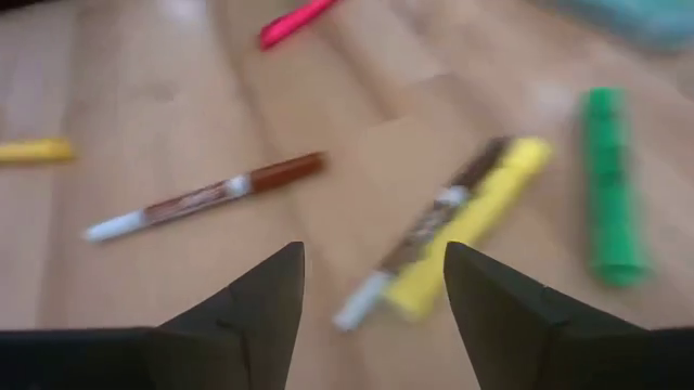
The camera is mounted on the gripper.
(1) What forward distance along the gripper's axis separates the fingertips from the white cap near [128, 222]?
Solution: ~78 mm
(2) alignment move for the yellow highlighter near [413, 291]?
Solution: right: 19 mm, down: 35 mm
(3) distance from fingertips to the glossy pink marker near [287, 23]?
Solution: ~246 mm
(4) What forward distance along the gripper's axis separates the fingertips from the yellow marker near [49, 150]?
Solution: ~125 mm
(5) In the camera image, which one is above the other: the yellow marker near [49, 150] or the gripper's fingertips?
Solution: the yellow marker near [49, 150]
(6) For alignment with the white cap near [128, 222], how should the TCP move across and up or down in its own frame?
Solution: left: 128 mm, down: 24 mm
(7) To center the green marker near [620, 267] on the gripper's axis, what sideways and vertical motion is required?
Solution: right: 106 mm, down: 24 mm
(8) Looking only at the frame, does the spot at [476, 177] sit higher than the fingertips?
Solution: yes
